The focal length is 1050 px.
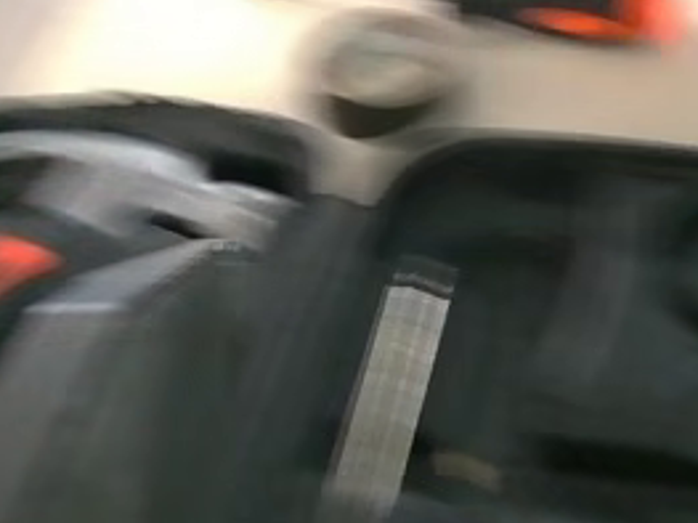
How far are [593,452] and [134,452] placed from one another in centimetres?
16.9

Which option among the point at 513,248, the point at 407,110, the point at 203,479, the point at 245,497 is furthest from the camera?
the point at 407,110

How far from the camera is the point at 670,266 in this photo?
0.26m

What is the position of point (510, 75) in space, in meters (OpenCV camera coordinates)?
(0.056, -0.064, 0.357)

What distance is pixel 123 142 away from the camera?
0.32 m

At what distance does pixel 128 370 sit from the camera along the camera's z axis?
81 millimetres

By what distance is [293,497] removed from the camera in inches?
9.01

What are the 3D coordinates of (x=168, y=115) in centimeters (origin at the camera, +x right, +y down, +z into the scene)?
(-5.3, -4.4, 32.0)

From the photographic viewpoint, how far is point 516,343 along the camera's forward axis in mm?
249

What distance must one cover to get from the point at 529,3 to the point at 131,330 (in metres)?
0.31

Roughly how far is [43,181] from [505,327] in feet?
0.47

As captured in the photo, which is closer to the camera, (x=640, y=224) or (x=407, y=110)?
(x=640, y=224)

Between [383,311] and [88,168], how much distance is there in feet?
0.33

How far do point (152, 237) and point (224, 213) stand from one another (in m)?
0.02

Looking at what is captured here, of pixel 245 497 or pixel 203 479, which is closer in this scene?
pixel 203 479

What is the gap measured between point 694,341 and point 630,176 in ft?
0.19

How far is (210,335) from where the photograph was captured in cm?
9.8

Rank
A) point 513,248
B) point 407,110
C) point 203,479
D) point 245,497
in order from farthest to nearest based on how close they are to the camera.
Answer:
1. point 407,110
2. point 513,248
3. point 245,497
4. point 203,479

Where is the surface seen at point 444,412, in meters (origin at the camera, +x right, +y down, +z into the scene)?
(0.022, 0.035, 0.241)

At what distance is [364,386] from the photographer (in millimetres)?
252

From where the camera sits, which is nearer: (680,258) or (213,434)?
(213,434)

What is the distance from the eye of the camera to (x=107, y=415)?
78mm

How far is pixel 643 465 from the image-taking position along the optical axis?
22.8cm
